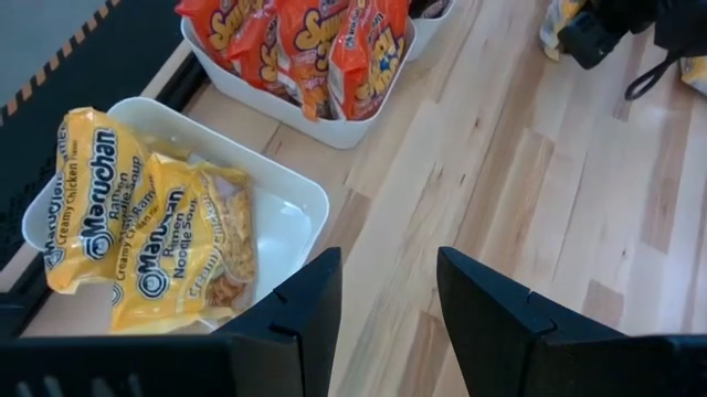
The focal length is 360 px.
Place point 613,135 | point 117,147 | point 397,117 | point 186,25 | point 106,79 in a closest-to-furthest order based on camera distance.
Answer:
point 117,147, point 186,25, point 397,117, point 613,135, point 106,79

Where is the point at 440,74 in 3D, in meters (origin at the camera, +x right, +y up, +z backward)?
(0.105, 0.161, -0.450)

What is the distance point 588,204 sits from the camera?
43.1 centimetres

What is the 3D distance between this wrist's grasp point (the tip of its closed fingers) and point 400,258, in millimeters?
273

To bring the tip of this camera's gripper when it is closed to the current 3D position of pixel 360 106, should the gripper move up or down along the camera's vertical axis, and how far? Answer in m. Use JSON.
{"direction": "up", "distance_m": 0.102}

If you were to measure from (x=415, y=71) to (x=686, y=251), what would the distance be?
39.9 cm

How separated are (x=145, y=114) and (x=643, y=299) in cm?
55.3

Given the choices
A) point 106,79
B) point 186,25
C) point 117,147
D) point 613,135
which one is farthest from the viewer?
point 106,79

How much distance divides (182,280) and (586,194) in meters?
0.449

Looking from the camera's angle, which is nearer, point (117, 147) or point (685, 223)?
point (117, 147)

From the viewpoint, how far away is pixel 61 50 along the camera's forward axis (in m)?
1.242

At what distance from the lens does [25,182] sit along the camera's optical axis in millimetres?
600

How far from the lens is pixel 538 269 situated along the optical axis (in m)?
0.398

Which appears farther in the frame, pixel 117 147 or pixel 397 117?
pixel 397 117

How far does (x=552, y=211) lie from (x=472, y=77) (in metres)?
0.194

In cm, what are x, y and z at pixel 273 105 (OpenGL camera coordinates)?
(-8.5, 9.8, -36.2)

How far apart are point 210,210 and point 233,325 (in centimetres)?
24.9

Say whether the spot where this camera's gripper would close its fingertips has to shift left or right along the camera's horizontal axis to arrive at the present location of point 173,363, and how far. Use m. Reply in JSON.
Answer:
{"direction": "left", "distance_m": 0.028}

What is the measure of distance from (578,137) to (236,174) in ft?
1.378

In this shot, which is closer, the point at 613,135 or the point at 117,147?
the point at 117,147

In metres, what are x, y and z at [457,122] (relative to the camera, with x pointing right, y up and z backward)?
(0.123, 0.096, -0.434)

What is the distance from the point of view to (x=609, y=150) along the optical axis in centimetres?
45.9

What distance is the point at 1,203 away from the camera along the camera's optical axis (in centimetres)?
58.7

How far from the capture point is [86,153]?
24.7cm

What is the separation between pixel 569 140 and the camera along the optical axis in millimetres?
454

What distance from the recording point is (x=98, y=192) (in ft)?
0.809

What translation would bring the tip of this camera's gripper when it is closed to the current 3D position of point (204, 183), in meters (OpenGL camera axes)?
(-0.137, 0.034, -0.188)
